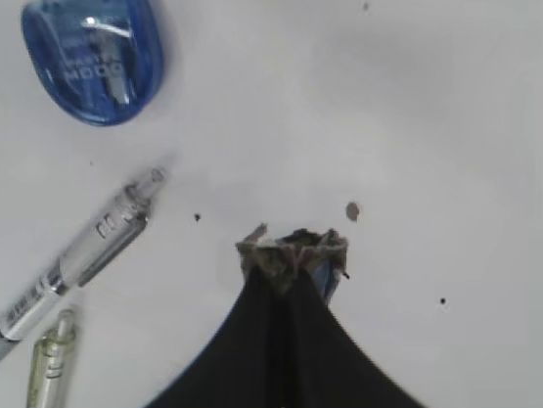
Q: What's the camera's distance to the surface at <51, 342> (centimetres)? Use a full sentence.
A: The distance between the camera and the surface at <51, 342> comes out to 20.4cm.
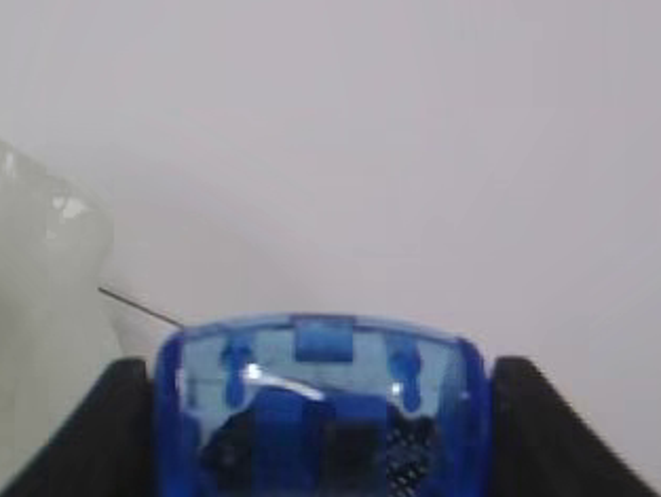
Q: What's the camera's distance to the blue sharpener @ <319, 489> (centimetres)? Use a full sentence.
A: The distance between the camera and the blue sharpener @ <319, 489> comes out to 10.5cm.
